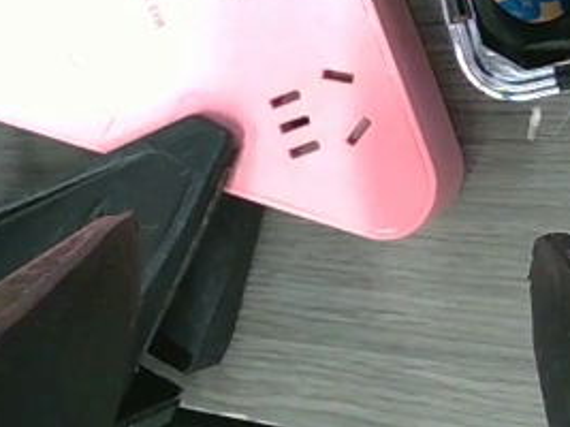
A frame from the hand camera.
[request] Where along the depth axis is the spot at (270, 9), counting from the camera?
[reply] 8.6 inches
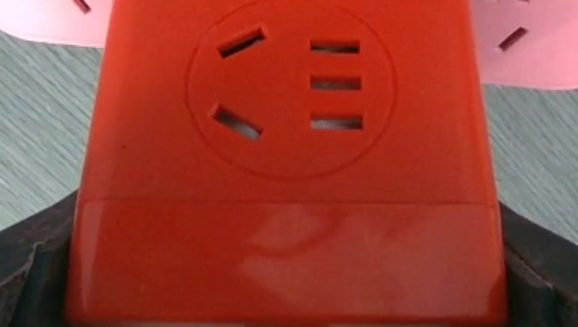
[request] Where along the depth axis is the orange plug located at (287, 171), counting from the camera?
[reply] 3.7 inches
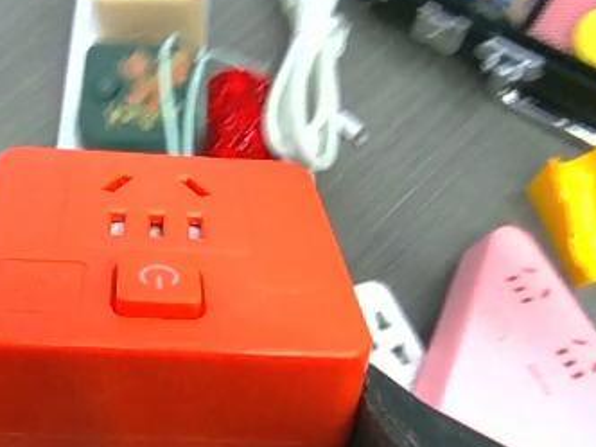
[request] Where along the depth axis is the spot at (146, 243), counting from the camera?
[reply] 4.6 inches
